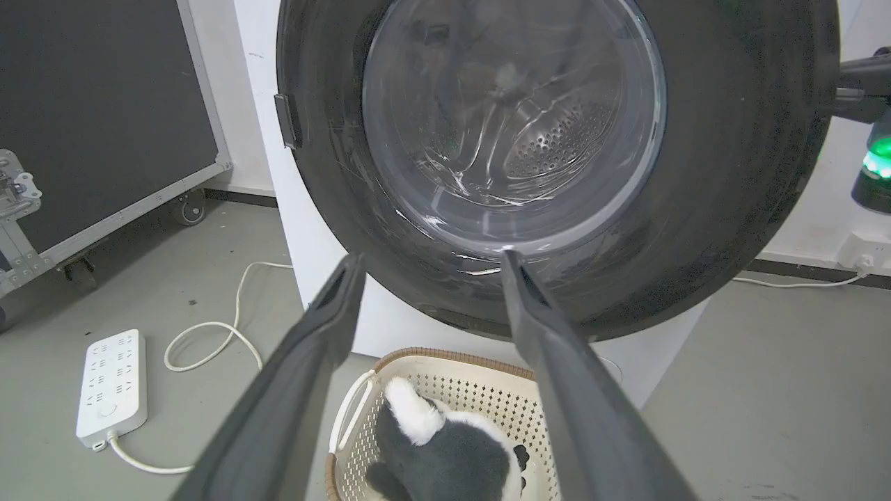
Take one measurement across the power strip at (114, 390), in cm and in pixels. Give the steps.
Actual size ≈ 11.7 cm
Opposite edges: (81, 390), (146, 390)
Size in pixels = 146 − 81 = 65 px
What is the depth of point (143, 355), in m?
0.66
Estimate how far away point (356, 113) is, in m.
0.40
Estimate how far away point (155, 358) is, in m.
0.67
